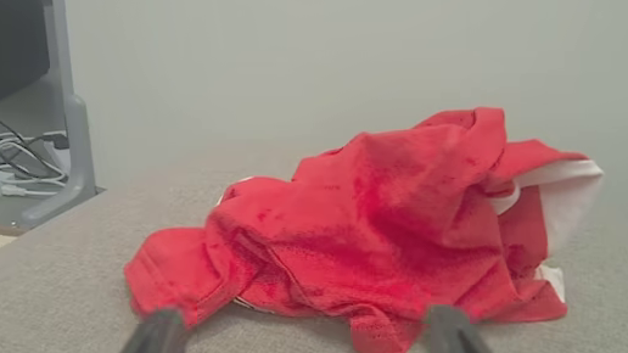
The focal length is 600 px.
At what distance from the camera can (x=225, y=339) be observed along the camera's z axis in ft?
0.852

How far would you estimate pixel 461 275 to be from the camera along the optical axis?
11.09 inches

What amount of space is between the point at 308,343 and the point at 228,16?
0.655 m

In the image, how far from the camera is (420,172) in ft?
0.882

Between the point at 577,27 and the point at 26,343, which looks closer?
the point at 26,343

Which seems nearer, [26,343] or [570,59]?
[26,343]

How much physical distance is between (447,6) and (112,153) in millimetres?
584

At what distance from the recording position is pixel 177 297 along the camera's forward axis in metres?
0.269

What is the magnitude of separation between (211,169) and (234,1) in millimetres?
466

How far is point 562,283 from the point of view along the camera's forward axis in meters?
0.314

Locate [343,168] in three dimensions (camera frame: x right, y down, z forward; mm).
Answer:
(14, -3, 292)

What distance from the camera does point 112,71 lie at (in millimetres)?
938

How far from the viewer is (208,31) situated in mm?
855

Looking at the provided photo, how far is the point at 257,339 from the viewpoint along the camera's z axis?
0.261 meters

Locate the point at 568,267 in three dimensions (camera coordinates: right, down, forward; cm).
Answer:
(14.2, 5.1, 33.5)

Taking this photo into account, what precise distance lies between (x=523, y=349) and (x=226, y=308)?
136 mm

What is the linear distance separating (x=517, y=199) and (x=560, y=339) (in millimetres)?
70

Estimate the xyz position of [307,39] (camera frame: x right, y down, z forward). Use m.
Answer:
(-0.009, -0.177, 0.815)

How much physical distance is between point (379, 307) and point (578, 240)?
6.59 inches

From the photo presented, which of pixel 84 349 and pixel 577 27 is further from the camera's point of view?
pixel 577 27

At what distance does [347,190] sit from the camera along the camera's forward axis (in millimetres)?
286
